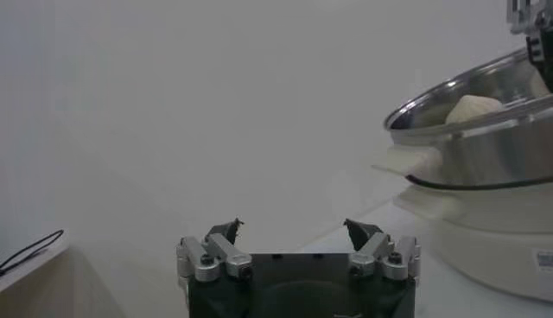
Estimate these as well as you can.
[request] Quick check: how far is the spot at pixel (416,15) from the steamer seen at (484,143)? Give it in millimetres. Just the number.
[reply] 480
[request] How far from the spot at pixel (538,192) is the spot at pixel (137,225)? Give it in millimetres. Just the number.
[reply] 682
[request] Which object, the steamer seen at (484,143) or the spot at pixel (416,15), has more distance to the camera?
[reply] spot at pixel (416,15)
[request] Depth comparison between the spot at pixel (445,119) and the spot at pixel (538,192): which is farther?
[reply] spot at pixel (445,119)
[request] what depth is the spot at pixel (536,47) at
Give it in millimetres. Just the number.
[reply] 242
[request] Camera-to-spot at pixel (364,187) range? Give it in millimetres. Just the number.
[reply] 674
